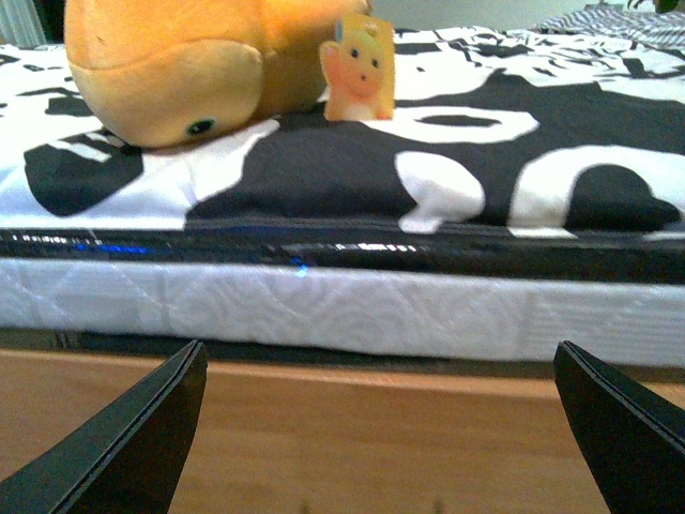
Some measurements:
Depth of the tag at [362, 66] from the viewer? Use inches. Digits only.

9.7

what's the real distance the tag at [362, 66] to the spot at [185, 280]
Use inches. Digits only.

6.1

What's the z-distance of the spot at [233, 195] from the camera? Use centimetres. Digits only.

21.3

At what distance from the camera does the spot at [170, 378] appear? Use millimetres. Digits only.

84

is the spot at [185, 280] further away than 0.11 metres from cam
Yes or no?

Yes

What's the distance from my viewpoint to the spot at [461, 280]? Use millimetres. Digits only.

202

